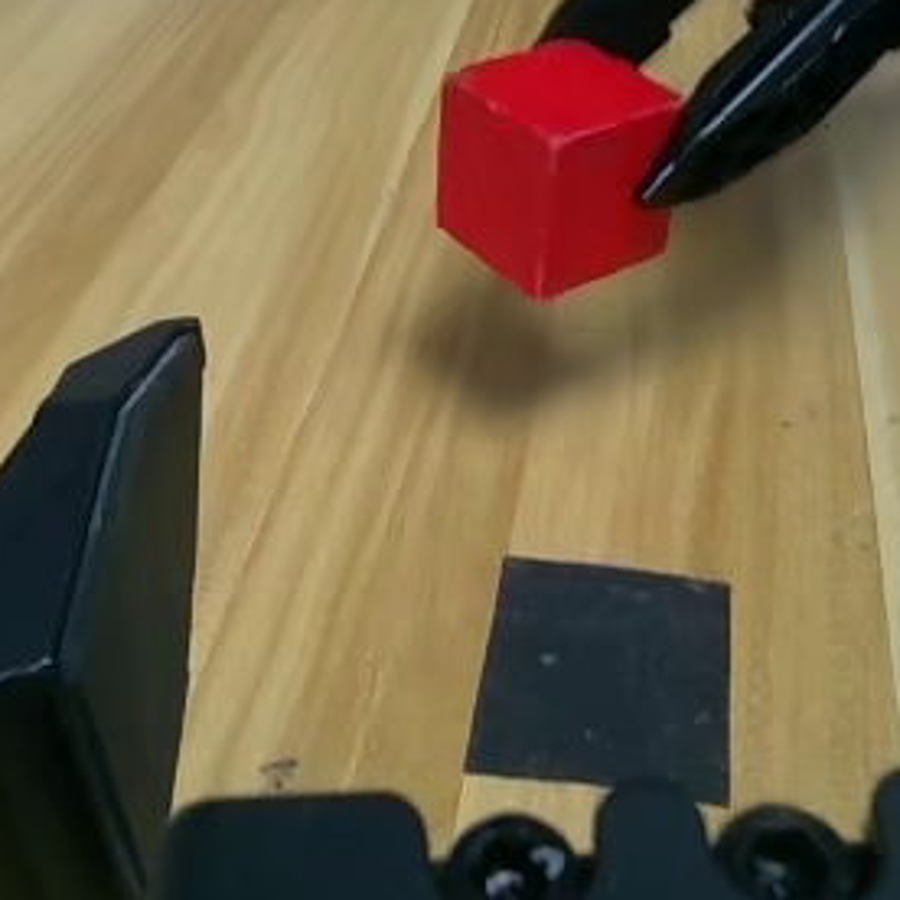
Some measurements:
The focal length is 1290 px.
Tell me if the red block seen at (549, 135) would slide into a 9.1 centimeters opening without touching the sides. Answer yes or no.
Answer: Yes
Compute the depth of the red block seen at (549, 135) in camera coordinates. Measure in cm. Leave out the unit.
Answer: 27
